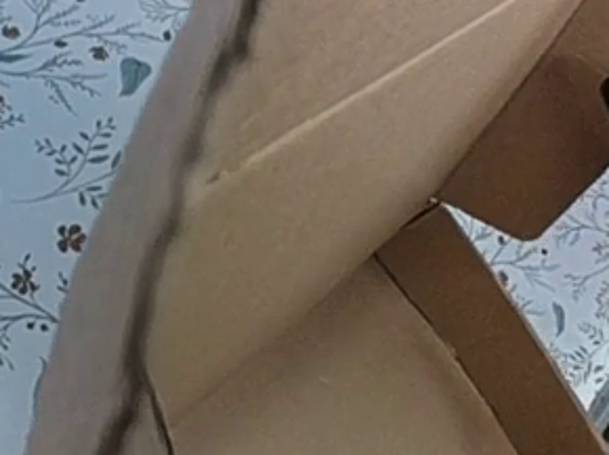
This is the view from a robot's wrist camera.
[request] Hey, which is nearer the camera, the surface at x=87, y=66 or the surface at x=599, y=300?
Options: the surface at x=599, y=300 | the surface at x=87, y=66
[reply] the surface at x=87, y=66
[request] Looking at this photo, is the surface at x=584, y=424 or the surface at x=605, y=298 farther from where the picture was taken?
Options: the surface at x=605, y=298 | the surface at x=584, y=424
[reply] the surface at x=605, y=298
[request] Could you work out the distance between the surface at x=517, y=204 and the surface at x=605, y=298?
Options: 26 centimetres | 47 centimetres
[reply] 26 centimetres
[request] How far from the camera would you say the surface at x=106, y=141 is?
Options: 39 centimetres | 22 centimetres
[reply] 39 centimetres
